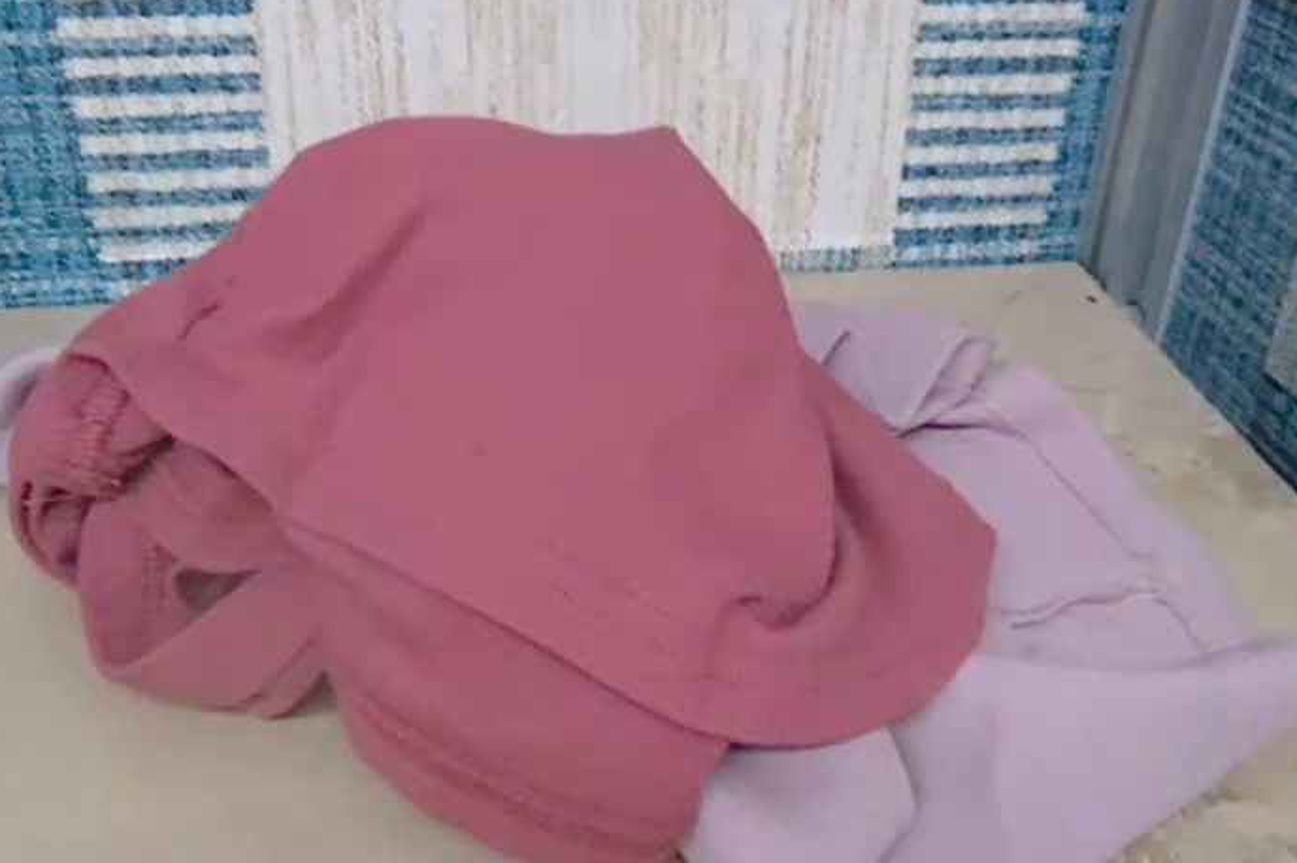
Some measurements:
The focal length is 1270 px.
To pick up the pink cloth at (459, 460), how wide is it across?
around 151 mm
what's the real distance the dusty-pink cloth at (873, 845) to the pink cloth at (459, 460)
around 110 mm
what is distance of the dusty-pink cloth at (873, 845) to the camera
around 255 mm
